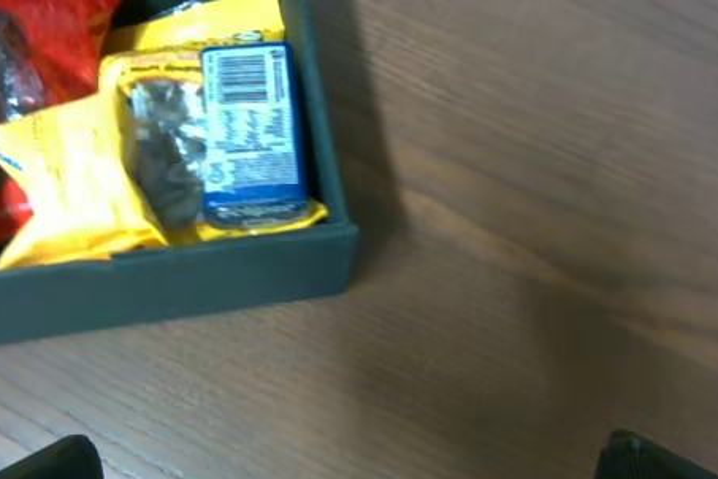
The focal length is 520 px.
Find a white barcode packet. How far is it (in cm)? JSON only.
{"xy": [255, 180], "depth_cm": 19.3}
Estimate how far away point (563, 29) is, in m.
0.312
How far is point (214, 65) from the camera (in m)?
0.207
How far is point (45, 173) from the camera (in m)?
0.188
